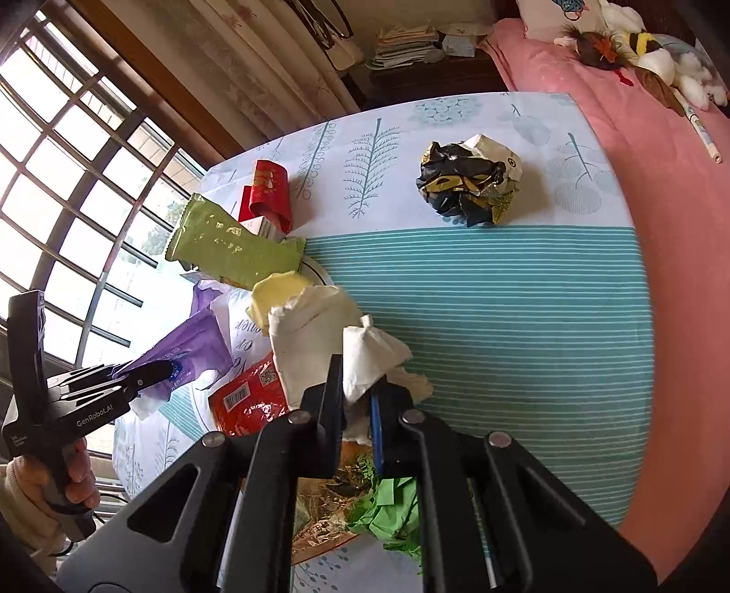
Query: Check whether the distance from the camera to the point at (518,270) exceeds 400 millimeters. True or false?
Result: False
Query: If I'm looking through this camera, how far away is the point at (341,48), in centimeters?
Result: Approx. 67.2 centimeters
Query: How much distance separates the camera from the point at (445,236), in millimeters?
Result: Approx. 201 millimeters
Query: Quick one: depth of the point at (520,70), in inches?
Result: Approx. 19.2 inches
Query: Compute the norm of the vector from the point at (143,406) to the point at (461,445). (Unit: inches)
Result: Approx. 9.8 inches
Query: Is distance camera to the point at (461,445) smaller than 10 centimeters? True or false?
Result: True
